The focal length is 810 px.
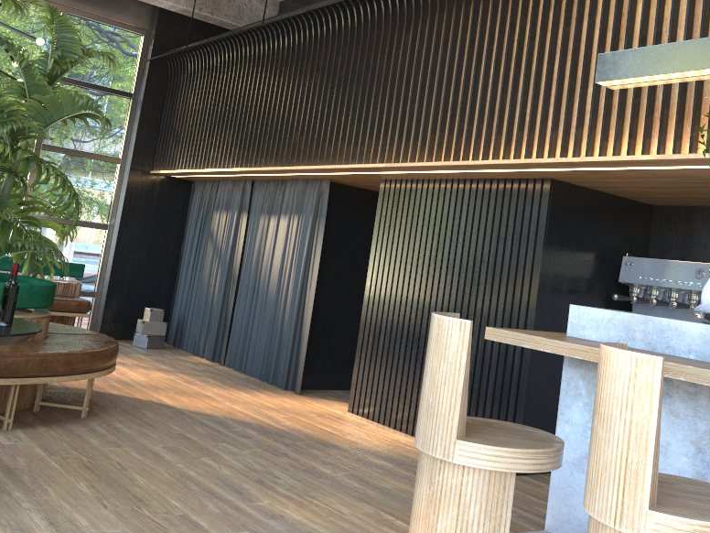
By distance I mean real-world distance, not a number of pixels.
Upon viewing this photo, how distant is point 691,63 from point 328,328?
533cm

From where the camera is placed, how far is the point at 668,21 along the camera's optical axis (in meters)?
4.32

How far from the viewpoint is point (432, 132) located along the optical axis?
19.3ft

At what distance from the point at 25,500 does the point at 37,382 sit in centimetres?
141

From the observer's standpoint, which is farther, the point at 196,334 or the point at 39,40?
the point at 196,334

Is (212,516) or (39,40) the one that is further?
(39,40)

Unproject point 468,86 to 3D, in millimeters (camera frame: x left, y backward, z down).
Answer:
(-804, -5661, -1278)

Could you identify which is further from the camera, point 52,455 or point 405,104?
point 405,104

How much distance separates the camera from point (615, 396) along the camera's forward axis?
7.53 ft

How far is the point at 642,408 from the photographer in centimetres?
221

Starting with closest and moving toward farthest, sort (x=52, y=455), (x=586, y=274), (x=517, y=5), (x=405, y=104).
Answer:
(x=52, y=455)
(x=517, y=5)
(x=586, y=274)
(x=405, y=104)

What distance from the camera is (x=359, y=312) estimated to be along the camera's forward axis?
27.7 feet

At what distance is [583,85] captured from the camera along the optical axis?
4724 millimetres

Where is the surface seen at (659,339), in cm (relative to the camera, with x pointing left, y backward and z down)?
(-132, -347, 32)

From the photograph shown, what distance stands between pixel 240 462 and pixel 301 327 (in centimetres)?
288

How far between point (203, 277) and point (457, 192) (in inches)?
171

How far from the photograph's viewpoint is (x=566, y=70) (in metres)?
4.93

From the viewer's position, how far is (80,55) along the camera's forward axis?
21.1 ft

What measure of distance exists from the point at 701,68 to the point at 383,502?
282 cm

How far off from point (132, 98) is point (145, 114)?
0.92ft

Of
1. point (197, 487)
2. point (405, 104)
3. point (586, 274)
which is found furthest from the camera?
point (405, 104)

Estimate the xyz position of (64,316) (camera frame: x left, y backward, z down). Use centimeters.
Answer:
(331, -997, 54)

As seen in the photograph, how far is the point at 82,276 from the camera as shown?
10.0 m
